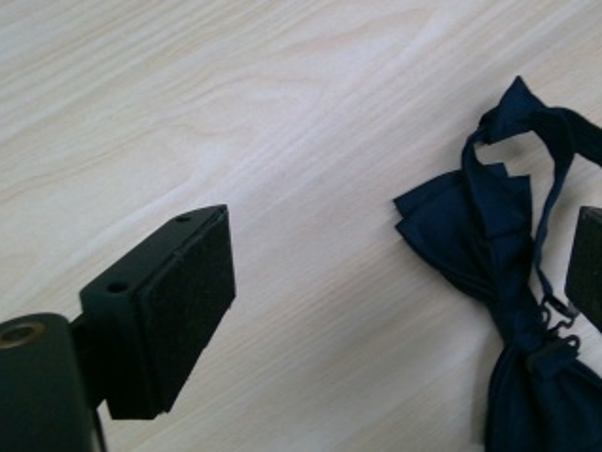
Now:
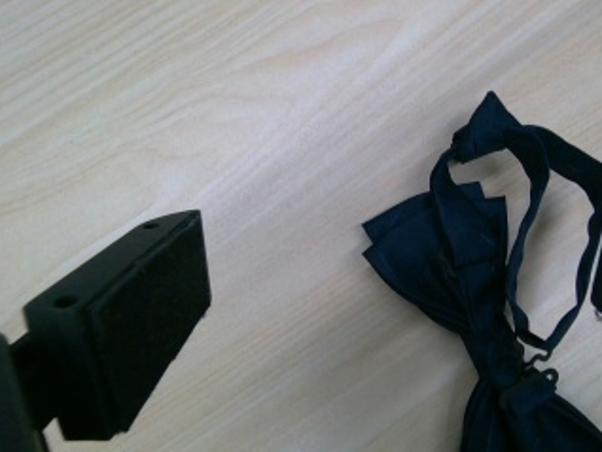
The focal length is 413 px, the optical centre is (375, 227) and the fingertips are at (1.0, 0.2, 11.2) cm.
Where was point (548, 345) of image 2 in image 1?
[571, 312]
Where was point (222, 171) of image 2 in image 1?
[257, 147]
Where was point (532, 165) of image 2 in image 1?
[557, 146]
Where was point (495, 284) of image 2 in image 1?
[522, 255]
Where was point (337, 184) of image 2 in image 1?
[369, 162]
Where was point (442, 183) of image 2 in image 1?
[471, 162]
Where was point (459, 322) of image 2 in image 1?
[487, 291]
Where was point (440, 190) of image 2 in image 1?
[470, 167]
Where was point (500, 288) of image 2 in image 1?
[527, 259]
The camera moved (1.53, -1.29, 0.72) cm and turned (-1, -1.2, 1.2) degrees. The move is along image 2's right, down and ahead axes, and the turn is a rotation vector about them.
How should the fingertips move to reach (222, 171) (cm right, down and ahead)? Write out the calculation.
Same point in image 1: (257, 147)
Lens distortion: small
Corrected for the turn = (257, 147) rotated by (1, 1.2, -1.2) degrees = (264, 142)
Disparity in x = 264 − 222 = 42 px
Pixels from centre = 264 − 375 = -111 px
Depth = (focal length × move right − pixels from centre × move ahead) ÷ disparity = (413 × 1.53 − (-111) × 0.72) ÷ 42 = (631.89 − (-79.92)) ÷ 42 = 711.81 ÷ 42 = 16.9 cm
Right of the camera = (x − centre x) × depth ÷ focal length = (222 − 375) × 16.9 ÷ 413 = -6.3 cm
Down from the camera = (y − centre y) × depth ÷ focal length = (171 − 227) × 16.9 ÷ 413 = -2.3 cm
From the fingertips = (right, down, depth) − fingertips = (-6.3, -2.3, 16.9) − (1.0, 0.2, 11.2) = (-7.3, -2.5, 5.7) cm
Between the fingers? no
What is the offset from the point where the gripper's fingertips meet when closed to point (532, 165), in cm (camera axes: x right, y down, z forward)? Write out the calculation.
Same point in image 1: (557, 146)
Lens distortion: small
Corrected for the turn = (557, 146) rotated by (1, 1.2, -1.2) degrees = (566, 134)
Disparity in x = 566 − 532 = 34 px
Pixels from centre = 566 − 375 = 191 px
Depth = (focal length × move right − pixels from centre × move ahead) ÷ disparity = (413 × 1.53 − 191 × 0.72) ÷ 34 = (631.89 − 137.52) ÷ 34 = 494.37 ÷ 34 = 14.5 cm
Right of the camera = (x − centre x) × depth ÷ focal length = (532 − 375) × 14.5 ÷ 413 = 5.5 cm
Down from the camera = (y − centre y) × depth ÷ focal length = (165 − 227) × 14.5 ÷ 413 = -2.2 cm
From the fingertips = (right, down, depth) − fingertips = (5.5, -2.2, 14.5) − (1.0, 0.2, 11.2) = (4.5, -2.4, 3.3) cm
Between the fingers? no
